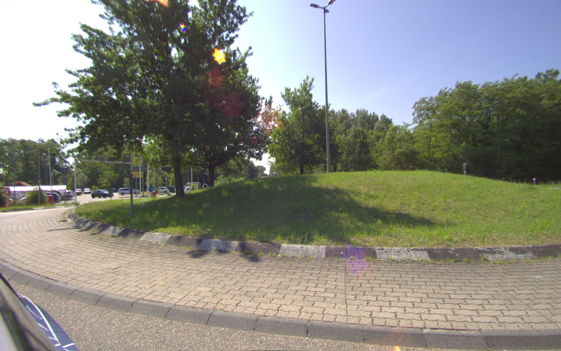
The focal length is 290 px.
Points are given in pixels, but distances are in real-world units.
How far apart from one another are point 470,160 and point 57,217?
43.4 metres

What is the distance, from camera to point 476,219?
719 cm

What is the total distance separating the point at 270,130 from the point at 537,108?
117 ft

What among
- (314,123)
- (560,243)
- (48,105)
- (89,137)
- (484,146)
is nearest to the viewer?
(560,243)

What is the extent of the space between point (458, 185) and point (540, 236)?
5687 millimetres

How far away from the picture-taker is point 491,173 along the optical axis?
37.1 meters

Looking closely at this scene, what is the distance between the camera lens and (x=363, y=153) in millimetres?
40980

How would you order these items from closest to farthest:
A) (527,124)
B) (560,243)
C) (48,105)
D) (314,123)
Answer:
1. (560,243)
2. (48,105)
3. (314,123)
4. (527,124)

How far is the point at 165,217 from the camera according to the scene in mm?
8756

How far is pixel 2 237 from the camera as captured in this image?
22.5 feet

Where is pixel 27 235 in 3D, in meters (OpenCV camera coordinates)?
(-6.02, 1.43, 7.06)

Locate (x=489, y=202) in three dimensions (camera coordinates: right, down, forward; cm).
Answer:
(613, 77, 839)

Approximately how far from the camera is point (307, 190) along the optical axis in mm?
10272

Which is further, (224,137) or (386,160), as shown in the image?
(386,160)

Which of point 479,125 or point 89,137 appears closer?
point 89,137

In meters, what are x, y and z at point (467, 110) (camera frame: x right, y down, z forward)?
(25.65, -8.35, 38.97)

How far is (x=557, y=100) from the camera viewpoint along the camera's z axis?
35786mm

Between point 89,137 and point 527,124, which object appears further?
point 527,124

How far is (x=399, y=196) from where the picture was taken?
29.8ft

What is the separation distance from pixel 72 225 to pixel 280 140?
59.5 ft

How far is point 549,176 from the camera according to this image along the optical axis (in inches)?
1540

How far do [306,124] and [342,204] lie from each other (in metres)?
17.1

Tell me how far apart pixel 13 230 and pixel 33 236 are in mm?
1678
